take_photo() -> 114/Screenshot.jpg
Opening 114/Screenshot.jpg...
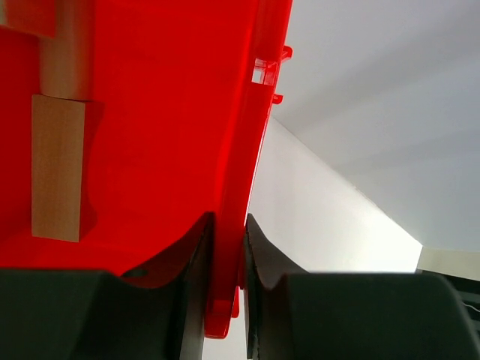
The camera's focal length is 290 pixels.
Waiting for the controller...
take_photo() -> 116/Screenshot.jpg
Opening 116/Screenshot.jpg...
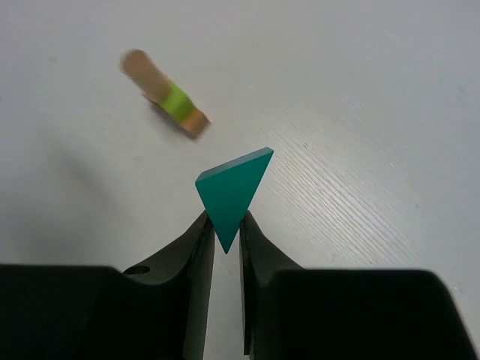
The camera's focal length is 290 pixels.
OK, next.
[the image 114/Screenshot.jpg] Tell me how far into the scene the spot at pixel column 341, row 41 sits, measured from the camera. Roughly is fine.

Roughly 455 millimeters from the viewpoint.

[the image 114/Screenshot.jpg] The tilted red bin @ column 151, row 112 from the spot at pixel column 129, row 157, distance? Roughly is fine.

Close to 30 millimeters.

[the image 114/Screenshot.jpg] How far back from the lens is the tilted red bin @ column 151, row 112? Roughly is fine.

The depth is 168 millimeters.

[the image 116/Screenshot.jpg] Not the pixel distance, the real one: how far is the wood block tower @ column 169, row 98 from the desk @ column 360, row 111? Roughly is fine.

It's about 192 millimeters.

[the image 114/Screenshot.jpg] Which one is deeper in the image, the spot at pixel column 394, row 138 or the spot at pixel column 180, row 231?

The spot at pixel column 394, row 138, I'd say.

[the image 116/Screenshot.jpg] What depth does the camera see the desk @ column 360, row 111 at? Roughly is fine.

Roughly 297 millimeters from the viewpoint.

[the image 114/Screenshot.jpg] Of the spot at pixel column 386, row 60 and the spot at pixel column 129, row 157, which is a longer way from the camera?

I think the spot at pixel column 386, row 60.

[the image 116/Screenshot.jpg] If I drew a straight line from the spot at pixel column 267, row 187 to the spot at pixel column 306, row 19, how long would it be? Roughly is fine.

Roughly 198 millimeters.

